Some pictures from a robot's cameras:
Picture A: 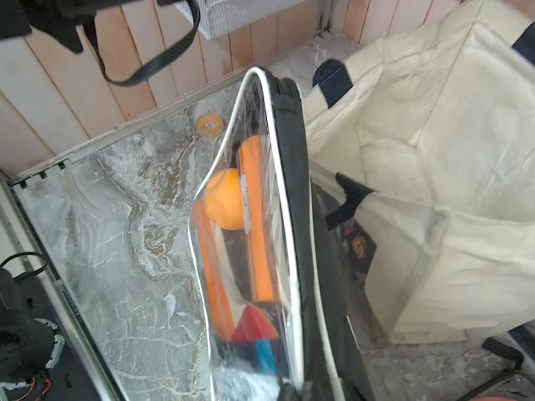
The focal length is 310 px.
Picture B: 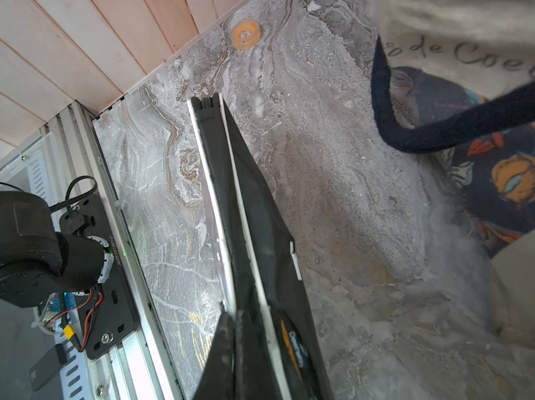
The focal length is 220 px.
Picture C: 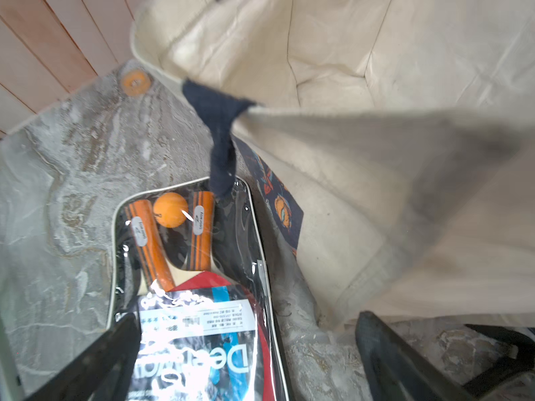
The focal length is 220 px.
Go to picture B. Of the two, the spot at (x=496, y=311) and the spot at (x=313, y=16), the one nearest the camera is the spot at (x=496, y=311).
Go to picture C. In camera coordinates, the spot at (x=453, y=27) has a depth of 8.7 inches.
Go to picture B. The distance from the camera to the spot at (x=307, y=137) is 11.5 inches.
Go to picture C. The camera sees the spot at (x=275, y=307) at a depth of 9.8 inches.
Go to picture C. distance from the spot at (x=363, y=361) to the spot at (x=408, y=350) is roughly 1.1 inches
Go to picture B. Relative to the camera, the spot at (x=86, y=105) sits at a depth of 16.3 inches.
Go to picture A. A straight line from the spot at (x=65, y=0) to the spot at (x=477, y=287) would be 13.1 inches long.
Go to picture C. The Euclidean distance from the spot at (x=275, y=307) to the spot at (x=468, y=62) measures 11.4 inches.
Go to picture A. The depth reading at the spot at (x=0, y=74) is 19.7 inches.
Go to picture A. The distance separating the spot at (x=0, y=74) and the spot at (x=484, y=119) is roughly 26.1 inches.
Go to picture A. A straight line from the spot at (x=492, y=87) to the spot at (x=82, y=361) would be 22.7 inches long.
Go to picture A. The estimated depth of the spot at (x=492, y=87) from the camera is 13.7 inches.
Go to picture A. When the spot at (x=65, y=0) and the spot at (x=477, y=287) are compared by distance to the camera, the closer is the spot at (x=65, y=0).
